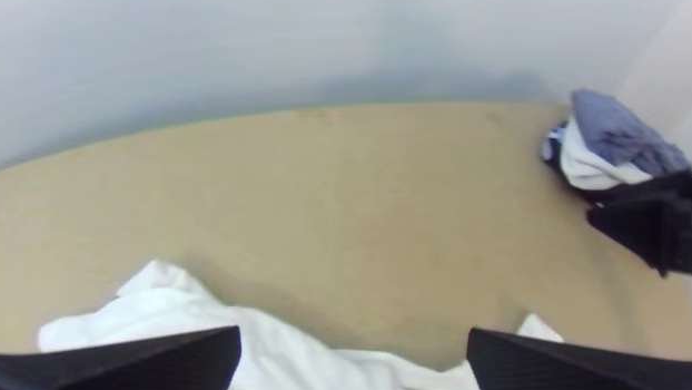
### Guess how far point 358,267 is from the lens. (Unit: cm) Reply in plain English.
Along the camera's viewing axis, point 358,267 is 41 centimeters out.

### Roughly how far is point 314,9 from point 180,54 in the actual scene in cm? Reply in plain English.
From point 314,9 to point 180,54 it is 17 centimeters.

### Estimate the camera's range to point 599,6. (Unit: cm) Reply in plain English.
The camera depth at point 599,6 is 58 centimeters.

